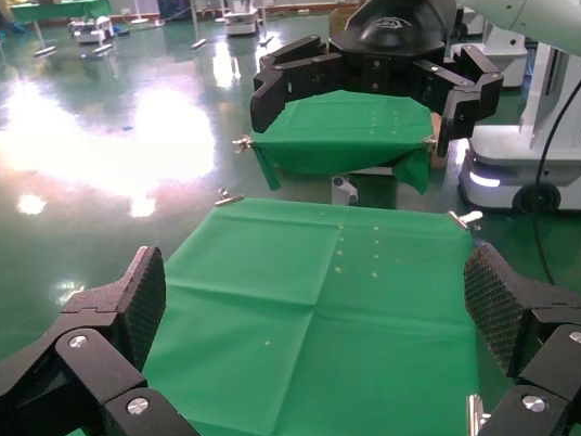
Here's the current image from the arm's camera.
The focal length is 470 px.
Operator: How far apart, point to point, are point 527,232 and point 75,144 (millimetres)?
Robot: About 2861 millimetres
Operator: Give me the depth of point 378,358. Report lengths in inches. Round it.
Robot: About 28 inches
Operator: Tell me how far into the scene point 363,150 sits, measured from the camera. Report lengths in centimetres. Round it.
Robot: About 149 centimetres
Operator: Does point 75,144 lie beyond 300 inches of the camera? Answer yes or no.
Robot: No
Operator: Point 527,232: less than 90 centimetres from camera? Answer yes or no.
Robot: No
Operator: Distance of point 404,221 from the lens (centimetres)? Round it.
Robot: About 106 centimetres
